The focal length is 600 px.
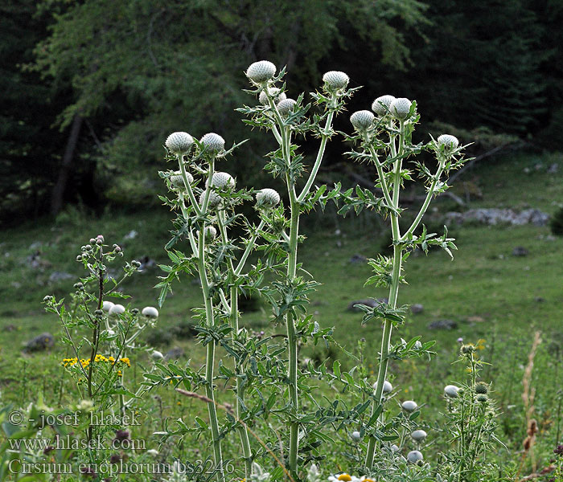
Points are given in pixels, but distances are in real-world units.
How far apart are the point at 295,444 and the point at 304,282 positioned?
1.85 ft

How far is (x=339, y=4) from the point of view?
12.4m

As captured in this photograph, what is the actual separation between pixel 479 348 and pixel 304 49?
9.21 metres

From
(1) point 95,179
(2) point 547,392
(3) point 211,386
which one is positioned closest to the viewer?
(3) point 211,386

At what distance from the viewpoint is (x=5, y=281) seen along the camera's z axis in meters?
11.5

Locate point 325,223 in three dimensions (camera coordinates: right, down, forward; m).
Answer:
(0.99, -0.39, 13.69)

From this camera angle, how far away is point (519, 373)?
5.16 meters

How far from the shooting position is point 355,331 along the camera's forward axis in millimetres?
7738

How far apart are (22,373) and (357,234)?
892cm

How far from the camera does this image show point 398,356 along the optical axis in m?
2.14

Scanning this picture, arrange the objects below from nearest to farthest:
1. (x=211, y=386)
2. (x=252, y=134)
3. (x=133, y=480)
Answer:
(x=211, y=386) → (x=133, y=480) → (x=252, y=134)

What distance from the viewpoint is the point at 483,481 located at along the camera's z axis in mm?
2279

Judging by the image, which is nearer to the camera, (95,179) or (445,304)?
(445,304)

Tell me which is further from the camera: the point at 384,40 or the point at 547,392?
the point at 384,40

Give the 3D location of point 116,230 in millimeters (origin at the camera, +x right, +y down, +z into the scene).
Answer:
(-3744, -228, 13703)

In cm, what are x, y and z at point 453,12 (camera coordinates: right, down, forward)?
(529, -705, 1864)

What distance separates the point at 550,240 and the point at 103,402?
403 inches

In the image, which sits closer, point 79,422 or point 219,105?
point 79,422

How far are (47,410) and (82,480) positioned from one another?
1080 millimetres

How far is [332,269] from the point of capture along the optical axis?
1088cm

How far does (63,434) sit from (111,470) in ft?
3.82

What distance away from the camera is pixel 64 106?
52.4 feet

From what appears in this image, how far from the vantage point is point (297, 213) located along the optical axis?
216 cm
